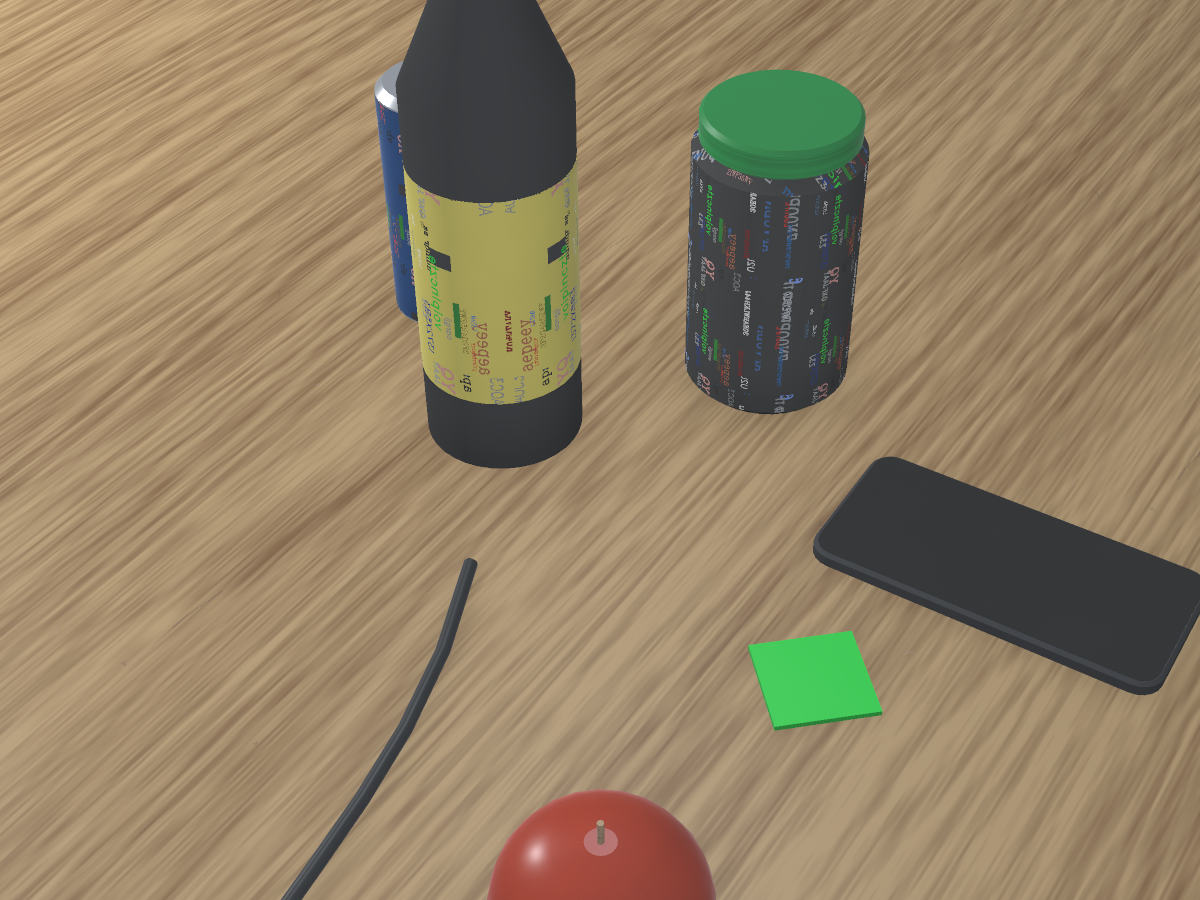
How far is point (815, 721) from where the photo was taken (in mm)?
720

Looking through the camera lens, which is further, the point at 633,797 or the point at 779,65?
the point at 779,65

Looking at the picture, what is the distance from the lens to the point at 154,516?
81.8cm

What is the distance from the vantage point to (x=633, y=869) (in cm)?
58.4

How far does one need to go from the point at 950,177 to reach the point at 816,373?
9.29 inches

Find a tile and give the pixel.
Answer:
(814, 680)

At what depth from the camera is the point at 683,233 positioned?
3.239ft

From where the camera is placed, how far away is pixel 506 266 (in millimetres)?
764

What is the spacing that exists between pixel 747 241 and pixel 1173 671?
0.262 metres

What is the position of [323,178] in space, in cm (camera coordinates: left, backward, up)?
(16.2, -103.4, 15.9)

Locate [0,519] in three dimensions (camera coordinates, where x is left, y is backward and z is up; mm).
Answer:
(278, -818, -32)

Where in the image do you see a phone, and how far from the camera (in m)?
(1014,573), 0.774 m

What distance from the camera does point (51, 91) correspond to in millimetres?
1112

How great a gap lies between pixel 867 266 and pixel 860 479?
182 mm

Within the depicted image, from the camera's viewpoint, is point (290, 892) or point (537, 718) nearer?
point (290, 892)

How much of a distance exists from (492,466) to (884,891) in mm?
286

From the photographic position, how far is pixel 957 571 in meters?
0.775

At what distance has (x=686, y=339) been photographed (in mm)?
877

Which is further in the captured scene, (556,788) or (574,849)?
(556,788)
